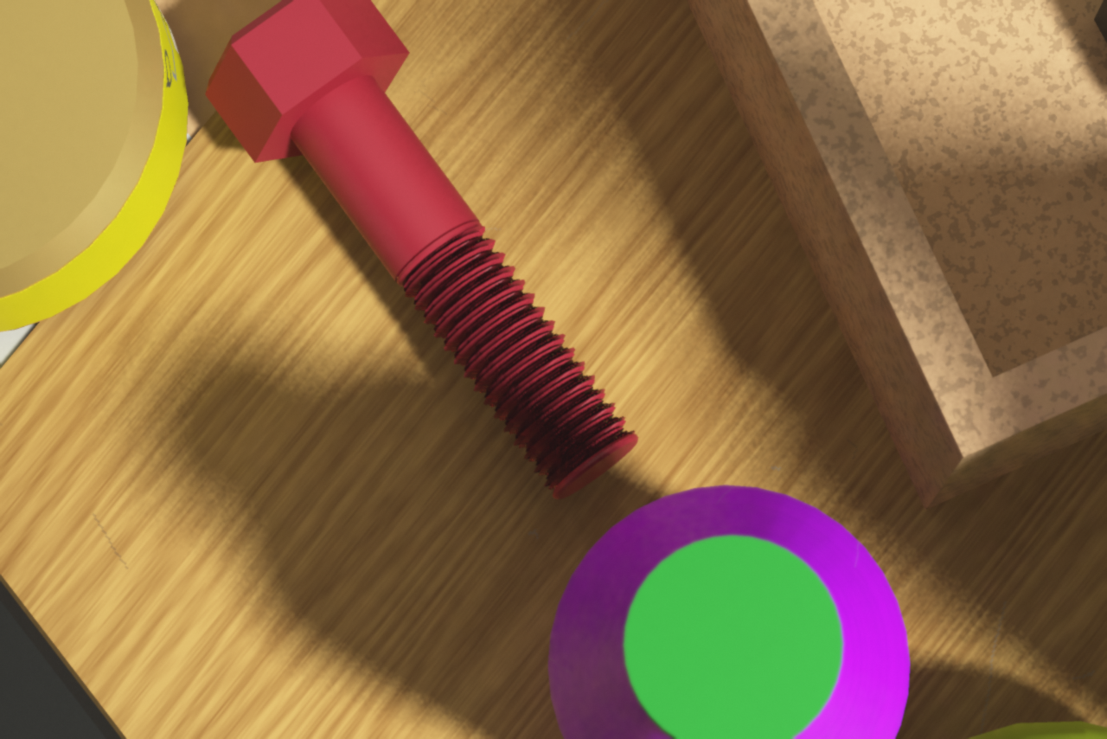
<question>Can you measure the bolt @ [413, 221] to the bottle @ [728, 626] (m)? Roughly is fine.</question>
<answer>About 0.16 m</answer>
<question>Length of the straight line joining the spot at pixel [943, 301] and the spot at pixel [714, 49] (m)? Roughly is fine.</question>
<answer>About 0.10 m</answer>
<question>how far away is the bottle @ [728, 626] from the camera in this shot
Report lengths in m. Roughly is fine.</question>
<answer>About 0.40 m</answer>
<question>Kindly provide the distance between the spot at pixel [680, 483] and the spot at pixel [701, 596]. Report lengths in m. Roughly is fine.</question>
<answer>About 0.15 m</answer>
<question>More than 0.84 m between the camera and the spot at pixel [714, 49]? Answer yes or no.</question>
<answer>No</answer>
